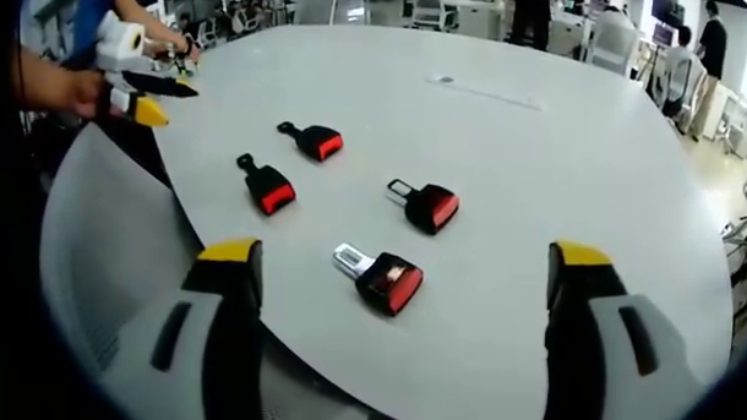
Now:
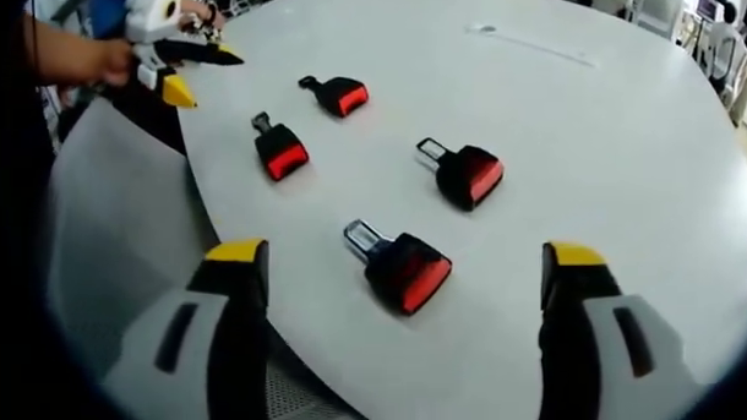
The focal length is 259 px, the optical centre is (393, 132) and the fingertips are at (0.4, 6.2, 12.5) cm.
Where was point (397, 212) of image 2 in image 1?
[374, 237]
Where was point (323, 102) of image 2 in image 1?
[303, 147]
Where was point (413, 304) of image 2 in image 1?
[396, 305]
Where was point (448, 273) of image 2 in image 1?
[421, 281]
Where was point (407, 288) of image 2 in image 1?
[390, 292]
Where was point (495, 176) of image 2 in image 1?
[452, 207]
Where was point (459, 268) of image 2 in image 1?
[429, 278]
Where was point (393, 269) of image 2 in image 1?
[377, 279]
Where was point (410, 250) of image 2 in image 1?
[390, 264]
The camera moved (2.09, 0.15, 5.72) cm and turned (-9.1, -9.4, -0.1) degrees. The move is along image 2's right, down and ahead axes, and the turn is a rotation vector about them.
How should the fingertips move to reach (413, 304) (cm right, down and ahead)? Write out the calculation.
Same point in image 1: (396, 305)
Lens distortion: too large to triangulate
Depth by eye ≈ 14.2 cm
Right of the camera ≈ 1.3 cm
Down from the camera ≈ 11.3 cm
Offset = (right, down, depth) − fingertips = (1.3, 11.3, 14.2) − (0.4, 6.2, 12.5) = (0.9, 5.1, 1.7) cm
Would closing now pinch that exact spot? no
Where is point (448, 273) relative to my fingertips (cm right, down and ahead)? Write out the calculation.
Same point in image 1: (421, 281)
Lens distortion: too large to triangulate
Depth by eye ≈ 16.4 cm
Right of the camera ≈ 4.0 cm
Down from the camera ≈ 10.2 cm
Offset = (right, down, depth) − fingertips = (4.0, 10.2, 16.4) − (0.4, 6.2, 12.5) = (3.6, 4.0, 3.9) cm
Would closing now pinch that exact spot? no
